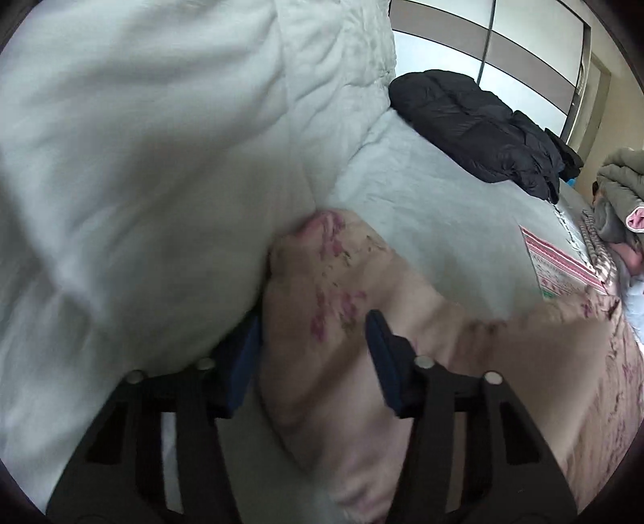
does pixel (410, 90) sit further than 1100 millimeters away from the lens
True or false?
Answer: false
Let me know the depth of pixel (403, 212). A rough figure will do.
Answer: 266 millimeters
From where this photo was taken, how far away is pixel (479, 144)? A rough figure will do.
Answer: 420 millimeters
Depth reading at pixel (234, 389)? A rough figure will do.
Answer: 66 millimeters
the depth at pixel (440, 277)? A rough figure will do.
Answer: 210 millimeters
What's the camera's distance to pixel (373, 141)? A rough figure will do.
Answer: 376 millimeters
